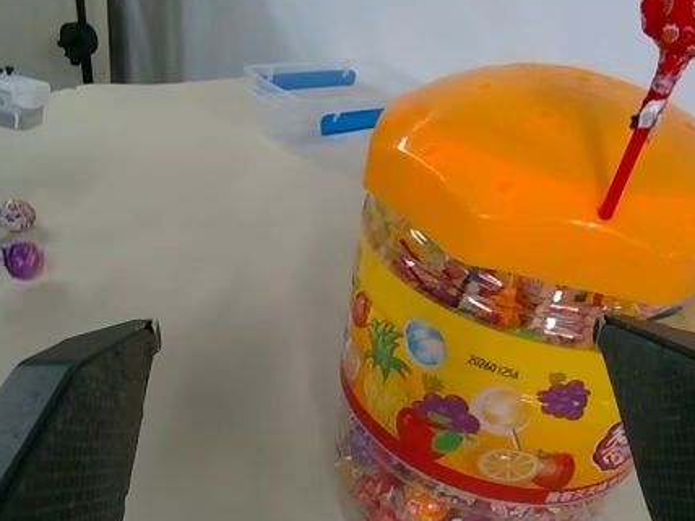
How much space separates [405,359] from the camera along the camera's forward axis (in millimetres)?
240

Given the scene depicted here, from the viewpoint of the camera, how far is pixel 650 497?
85mm

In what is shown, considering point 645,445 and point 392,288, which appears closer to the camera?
point 645,445

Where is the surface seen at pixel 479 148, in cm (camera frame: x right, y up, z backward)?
(4.2, 3.5, -20.5)

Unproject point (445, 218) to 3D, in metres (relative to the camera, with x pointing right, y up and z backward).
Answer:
(0.031, 0.013, -0.203)

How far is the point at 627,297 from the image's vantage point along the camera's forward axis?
19.3cm

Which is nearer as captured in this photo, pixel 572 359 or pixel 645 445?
pixel 645 445

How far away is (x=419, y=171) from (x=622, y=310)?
0.078 metres

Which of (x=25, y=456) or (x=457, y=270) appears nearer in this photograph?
(x=25, y=456)

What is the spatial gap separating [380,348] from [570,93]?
11.7 centimetres

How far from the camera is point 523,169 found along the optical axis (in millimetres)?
196

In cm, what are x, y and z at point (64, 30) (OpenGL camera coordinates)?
(-48.2, 39.2, -110.4)

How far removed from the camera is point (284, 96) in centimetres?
68.9

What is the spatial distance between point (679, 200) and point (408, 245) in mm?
87

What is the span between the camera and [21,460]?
6.1 centimetres

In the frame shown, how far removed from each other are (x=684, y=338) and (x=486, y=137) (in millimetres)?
134

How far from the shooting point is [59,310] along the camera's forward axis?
0.423 m

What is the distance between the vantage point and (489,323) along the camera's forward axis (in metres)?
0.213

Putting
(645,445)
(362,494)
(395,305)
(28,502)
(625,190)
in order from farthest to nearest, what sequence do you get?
(362,494), (395,305), (625,190), (645,445), (28,502)

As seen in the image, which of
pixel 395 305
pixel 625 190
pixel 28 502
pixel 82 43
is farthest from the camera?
pixel 82 43

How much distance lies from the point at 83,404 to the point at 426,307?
16.1 centimetres

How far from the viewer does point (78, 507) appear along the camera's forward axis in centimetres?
7.0

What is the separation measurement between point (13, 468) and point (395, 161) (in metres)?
0.174
